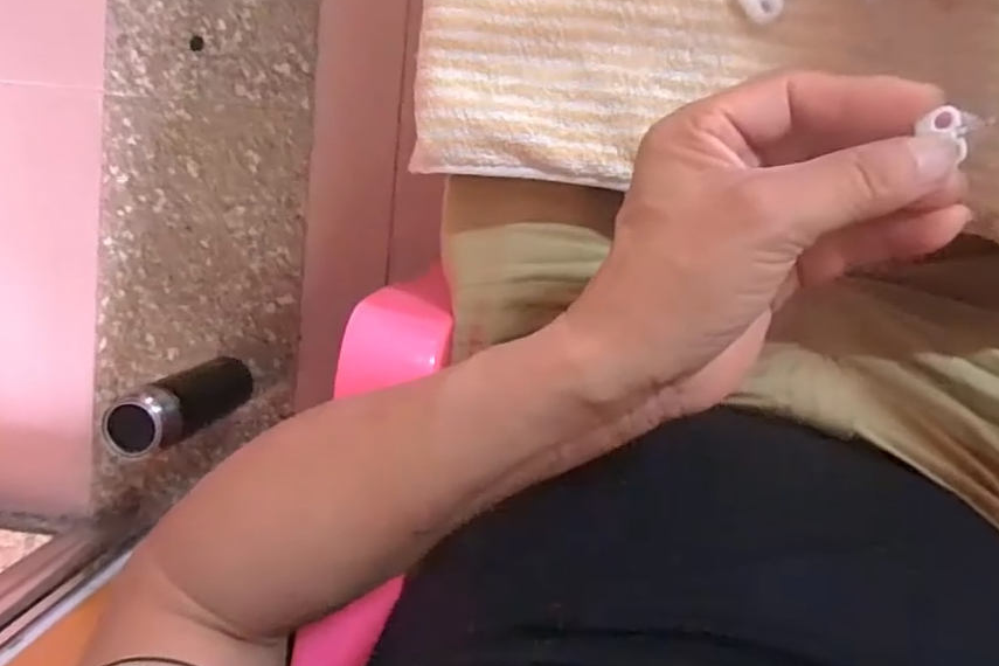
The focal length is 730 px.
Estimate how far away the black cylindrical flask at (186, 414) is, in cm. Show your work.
Endpoints: (105, 442), (250, 370)
Physical span ≈ 16.5 cm
Span in the image = sqrt((250 - 105)^2 + (442 - 370)^2) = 162 px
Depth = focal length * physical span / span in the image = 730 * 16.5 / 162 = 74.4 cm
